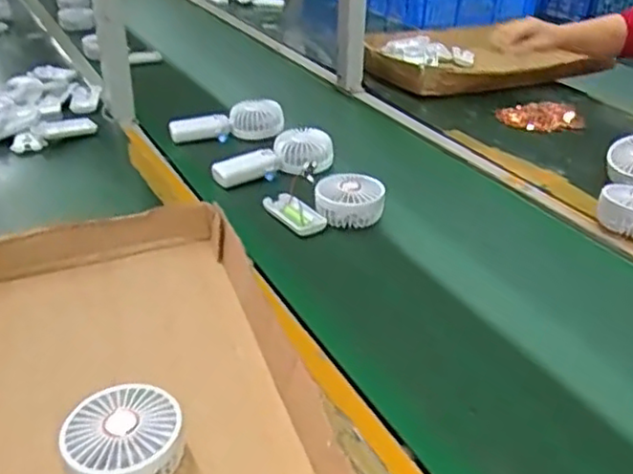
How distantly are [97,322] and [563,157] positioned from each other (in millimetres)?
775

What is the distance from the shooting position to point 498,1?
6.822 feet

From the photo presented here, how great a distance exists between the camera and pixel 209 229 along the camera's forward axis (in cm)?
77.1

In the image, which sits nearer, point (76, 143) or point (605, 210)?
point (605, 210)

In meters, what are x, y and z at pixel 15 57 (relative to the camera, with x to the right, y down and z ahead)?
(-0.735, -0.438, 1.648)

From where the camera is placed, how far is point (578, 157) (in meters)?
1.090

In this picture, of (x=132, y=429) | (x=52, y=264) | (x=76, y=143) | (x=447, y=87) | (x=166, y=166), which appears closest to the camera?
(x=132, y=429)

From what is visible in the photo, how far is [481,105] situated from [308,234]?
2.047ft

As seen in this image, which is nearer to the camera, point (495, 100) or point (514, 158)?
point (514, 158)

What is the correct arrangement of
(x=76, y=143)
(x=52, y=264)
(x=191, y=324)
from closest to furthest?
1. (x=191, y=324)
2. (x=52, y=264)
3. (x=76, y=143)

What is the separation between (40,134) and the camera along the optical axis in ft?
3.501

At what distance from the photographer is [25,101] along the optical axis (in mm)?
1205

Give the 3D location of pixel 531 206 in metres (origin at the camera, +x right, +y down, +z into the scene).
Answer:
(0.289, -0.041, 0.908)

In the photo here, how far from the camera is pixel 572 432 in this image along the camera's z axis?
22.31 inches

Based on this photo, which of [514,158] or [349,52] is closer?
[514,158]

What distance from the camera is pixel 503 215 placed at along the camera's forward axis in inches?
35.30

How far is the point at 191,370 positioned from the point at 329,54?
1.150 m

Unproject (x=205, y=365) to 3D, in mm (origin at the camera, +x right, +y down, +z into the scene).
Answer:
(-103, 119, 622)

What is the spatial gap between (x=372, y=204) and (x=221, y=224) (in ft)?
0.696

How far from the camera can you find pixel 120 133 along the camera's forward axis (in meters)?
1.111

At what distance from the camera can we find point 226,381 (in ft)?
1.965

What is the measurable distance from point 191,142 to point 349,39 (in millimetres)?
408

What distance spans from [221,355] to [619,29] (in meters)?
1.070
